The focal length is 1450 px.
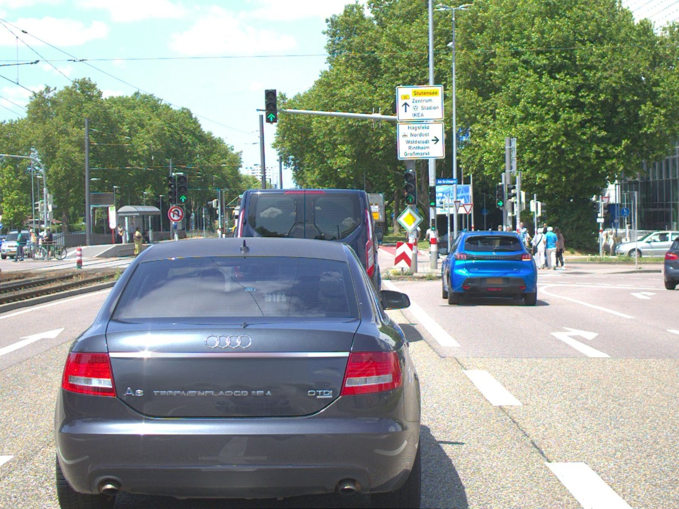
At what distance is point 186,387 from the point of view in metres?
6.57

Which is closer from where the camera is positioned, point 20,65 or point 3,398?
point 3,398

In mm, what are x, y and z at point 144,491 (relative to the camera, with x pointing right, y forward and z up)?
(-877, 6525, -1058)

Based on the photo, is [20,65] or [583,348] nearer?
[583,348]

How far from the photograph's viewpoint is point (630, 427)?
11.0 m

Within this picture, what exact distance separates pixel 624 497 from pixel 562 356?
8844mm

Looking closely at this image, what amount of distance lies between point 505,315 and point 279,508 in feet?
58.6

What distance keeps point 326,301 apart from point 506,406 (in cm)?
505

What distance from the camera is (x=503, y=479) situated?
869cm

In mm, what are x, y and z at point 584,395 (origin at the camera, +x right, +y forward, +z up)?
(2223, 13207, -1268)

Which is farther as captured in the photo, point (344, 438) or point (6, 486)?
point (6, 486)

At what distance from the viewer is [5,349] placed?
17.9 metres

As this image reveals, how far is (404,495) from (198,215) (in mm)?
47897

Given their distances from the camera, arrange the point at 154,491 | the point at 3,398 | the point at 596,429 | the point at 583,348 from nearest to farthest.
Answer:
the point at 154,491, the point at 596,429, the point at 3,398, the point at 583,348

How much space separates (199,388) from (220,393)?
101mm

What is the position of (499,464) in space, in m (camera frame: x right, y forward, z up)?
(1.01, 9.24, -1.32)

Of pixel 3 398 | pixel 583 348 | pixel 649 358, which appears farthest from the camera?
pixel 583 348

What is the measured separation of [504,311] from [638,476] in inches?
668

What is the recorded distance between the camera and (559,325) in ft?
73.4

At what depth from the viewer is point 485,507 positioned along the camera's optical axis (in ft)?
26.1

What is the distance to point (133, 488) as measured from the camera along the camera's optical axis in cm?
652

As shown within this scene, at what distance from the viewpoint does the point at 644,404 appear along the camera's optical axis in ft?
40.6

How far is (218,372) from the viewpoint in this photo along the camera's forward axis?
661cm
